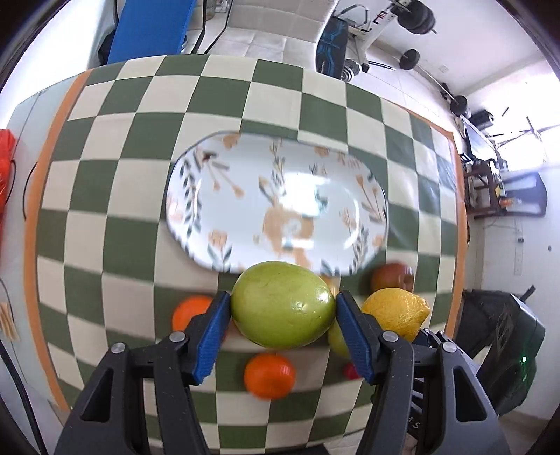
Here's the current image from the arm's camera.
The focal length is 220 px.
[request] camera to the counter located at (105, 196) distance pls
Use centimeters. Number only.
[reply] 20.3
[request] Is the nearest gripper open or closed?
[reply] It is closed on a round green object.
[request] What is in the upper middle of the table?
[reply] It is a white dish with a floral pattern.
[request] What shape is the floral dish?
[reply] A wide oval
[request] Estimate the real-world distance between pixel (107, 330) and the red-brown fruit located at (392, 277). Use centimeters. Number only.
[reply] 38.6
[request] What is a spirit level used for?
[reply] It is used to check whether a surface is level or upright.
